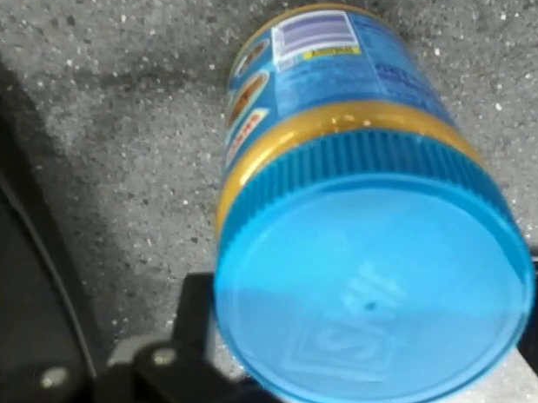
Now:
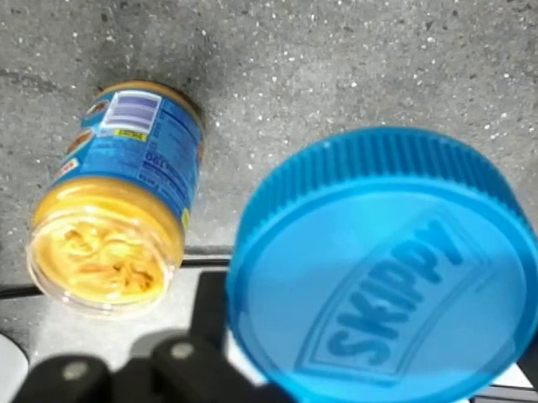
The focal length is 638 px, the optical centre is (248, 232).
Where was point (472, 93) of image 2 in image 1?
out of view
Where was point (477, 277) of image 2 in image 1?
moved
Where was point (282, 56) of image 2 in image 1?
out of view
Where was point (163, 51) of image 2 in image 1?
out of view
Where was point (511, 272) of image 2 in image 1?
moved
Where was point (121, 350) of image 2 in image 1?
out of view
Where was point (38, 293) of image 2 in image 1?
hidden
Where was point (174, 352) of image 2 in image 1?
on the gripper
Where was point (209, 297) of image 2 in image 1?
on the gripper
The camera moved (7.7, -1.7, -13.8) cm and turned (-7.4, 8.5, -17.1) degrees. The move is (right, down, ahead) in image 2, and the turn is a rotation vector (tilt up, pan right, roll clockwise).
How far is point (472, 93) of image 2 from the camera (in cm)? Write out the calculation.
Same point in image 1: out of view, so can't triangulate
Depth ≈ 36.1 cm
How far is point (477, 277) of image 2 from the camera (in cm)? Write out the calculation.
Same point in image 1: it moved, so can't triangulate
Depth ≈ 14.0 cm
